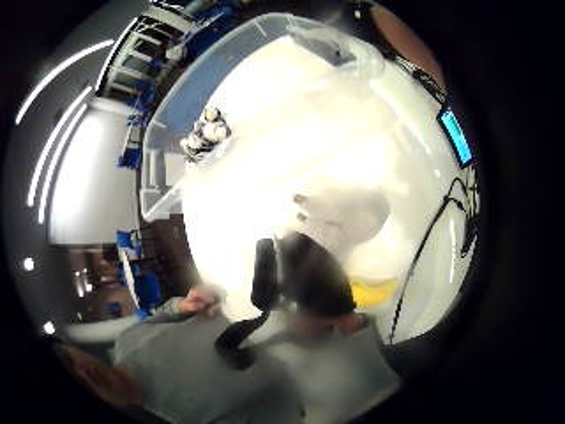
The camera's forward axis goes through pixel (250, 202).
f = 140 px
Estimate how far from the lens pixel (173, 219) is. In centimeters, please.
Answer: 186.1 cm
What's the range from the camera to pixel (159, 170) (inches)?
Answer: 11.9 in
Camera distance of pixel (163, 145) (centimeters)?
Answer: 33.0 cm
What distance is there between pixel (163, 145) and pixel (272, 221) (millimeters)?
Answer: 360 mm
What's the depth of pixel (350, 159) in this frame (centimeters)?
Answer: 20.2 cm
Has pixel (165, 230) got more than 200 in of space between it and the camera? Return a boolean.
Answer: false
